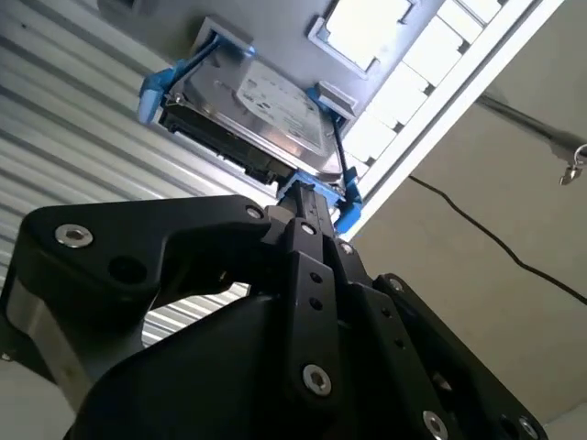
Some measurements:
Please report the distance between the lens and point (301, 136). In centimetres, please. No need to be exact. Approx. 22 centimetres.
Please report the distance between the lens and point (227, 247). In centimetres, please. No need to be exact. Approx. 10 centimetres.
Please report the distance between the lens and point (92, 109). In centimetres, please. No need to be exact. Approx. 33 centimetres.
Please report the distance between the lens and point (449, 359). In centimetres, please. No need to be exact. Approx. 9 centimetres.
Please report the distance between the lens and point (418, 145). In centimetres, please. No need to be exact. Approx. 34 centimetres.
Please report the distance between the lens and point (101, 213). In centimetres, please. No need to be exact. Approx. 8 centimetres.
